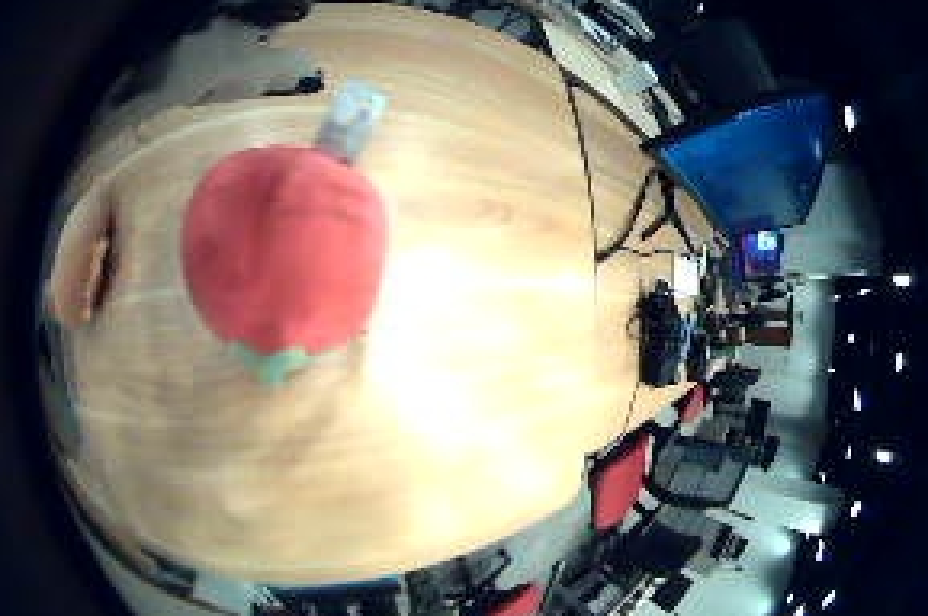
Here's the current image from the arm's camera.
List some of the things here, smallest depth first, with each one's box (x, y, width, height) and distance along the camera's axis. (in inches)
- black electronic device: [639, 282, 45, 106]; 15.1 in
- red chair: [591, 433, 61, 100]; 33.8 in

